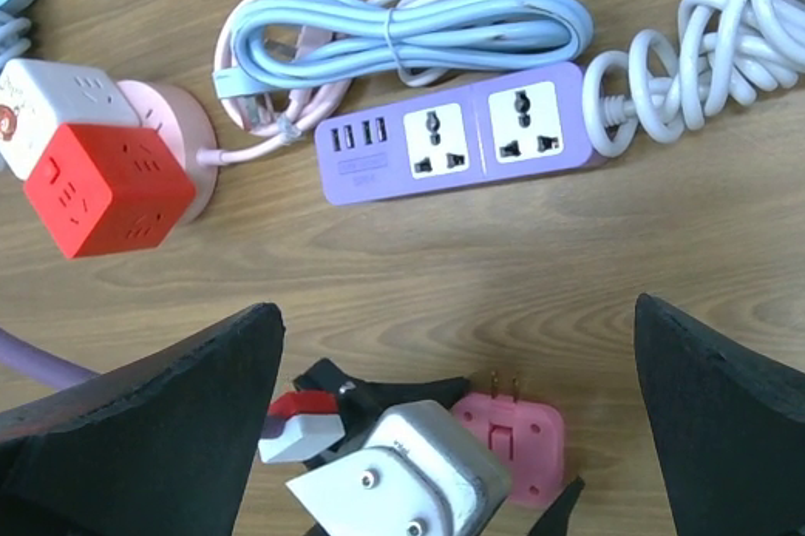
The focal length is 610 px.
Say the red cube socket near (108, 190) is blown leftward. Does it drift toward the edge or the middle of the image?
the edge

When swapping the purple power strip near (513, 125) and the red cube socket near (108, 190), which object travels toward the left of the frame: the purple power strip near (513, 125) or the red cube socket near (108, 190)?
the purple power strip

